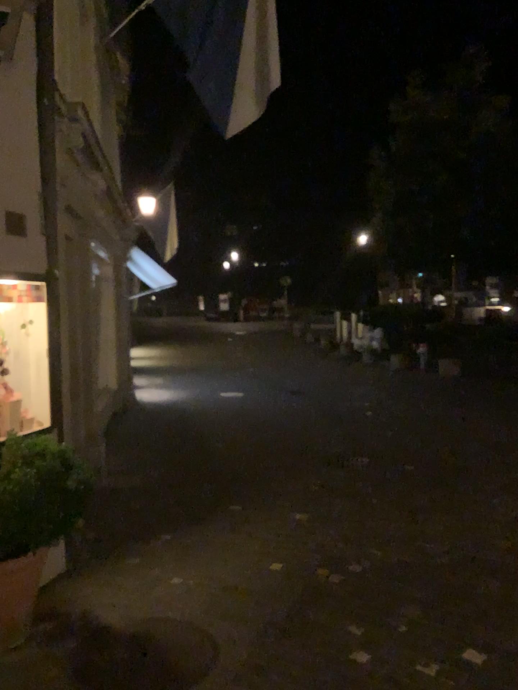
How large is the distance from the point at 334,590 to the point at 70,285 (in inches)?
110

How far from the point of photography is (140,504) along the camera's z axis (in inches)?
197

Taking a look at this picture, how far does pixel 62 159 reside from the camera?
13.4 ft

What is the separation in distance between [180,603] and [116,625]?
1.26ft

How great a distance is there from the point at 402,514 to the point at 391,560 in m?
0.92

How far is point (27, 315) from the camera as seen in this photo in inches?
142

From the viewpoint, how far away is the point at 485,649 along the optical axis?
9.09 feet

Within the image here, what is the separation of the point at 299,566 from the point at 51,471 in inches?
70.8

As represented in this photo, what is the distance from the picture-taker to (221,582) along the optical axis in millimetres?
3543

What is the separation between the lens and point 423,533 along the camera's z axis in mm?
4277

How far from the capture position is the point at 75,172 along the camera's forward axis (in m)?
4.47

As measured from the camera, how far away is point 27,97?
3416 millimetres

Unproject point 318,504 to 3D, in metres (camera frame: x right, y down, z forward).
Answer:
(0.52, 1.42, 4.95)

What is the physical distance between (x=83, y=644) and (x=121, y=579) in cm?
72

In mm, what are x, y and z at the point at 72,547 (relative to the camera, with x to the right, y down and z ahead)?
(-1274, 1445, 4000)

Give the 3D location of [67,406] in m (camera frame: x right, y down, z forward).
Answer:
(-1.43, 0.52, 4.36)

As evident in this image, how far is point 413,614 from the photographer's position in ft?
10.2
